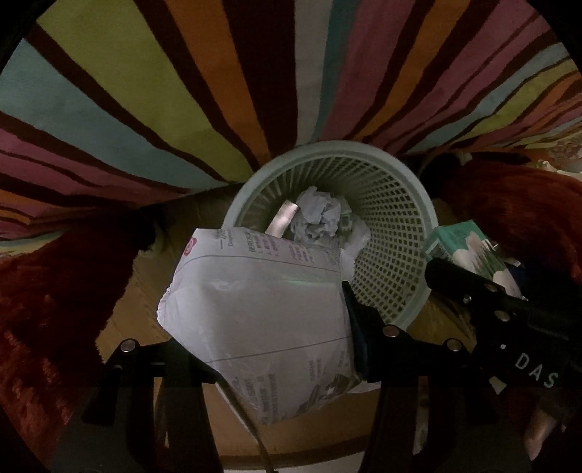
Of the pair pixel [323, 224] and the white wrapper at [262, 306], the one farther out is pixel [323, 224].
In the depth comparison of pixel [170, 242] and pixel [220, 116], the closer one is pixel [220, 116].
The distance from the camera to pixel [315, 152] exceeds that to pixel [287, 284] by 108 mm.
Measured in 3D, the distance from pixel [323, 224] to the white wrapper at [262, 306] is 238 mm.
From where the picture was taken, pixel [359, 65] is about 78 mm away.
